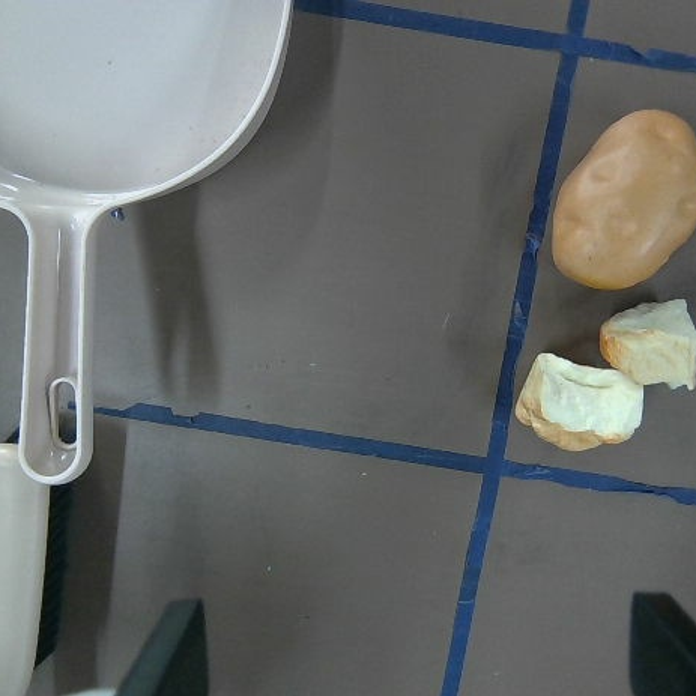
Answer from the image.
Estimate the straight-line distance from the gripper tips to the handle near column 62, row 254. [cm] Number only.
24.2
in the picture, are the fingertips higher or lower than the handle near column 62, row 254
lower
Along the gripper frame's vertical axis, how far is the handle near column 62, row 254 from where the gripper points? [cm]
9.0 up
